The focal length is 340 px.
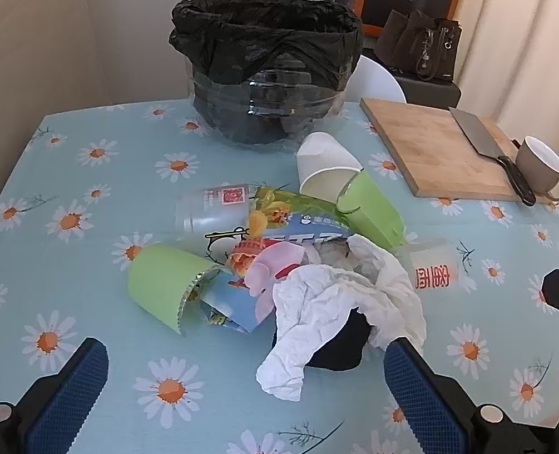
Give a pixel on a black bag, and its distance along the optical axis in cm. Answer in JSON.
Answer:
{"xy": [265, 68], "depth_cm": 35.3}

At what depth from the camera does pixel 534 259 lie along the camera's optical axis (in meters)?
0.41

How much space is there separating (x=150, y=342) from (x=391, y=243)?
0.25 metres

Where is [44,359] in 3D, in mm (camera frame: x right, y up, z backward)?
(-215, -122, -245)

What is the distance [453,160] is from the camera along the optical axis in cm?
50.8

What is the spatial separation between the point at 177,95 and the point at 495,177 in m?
1.36

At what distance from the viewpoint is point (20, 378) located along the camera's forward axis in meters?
0.23

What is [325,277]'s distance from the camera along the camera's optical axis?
0.26 m

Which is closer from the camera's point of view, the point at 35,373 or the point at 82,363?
the point at 82,363

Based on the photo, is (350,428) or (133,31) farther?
(133,31)

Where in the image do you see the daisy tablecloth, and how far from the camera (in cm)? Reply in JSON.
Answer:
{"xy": [79, 307], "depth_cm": 28.7}

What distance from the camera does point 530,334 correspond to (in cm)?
32.9

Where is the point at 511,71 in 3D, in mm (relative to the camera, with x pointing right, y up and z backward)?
(775, 515, -848)

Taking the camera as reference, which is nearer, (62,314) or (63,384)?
(63,384)

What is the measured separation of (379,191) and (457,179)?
7.68 inches

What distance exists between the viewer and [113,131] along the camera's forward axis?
47.9 centimetres

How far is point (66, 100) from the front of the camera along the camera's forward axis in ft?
2.15

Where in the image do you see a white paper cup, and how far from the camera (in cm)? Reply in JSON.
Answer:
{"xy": [323, 165], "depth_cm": 38.2}

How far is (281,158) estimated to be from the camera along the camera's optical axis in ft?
1.54

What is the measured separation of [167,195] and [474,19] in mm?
1281
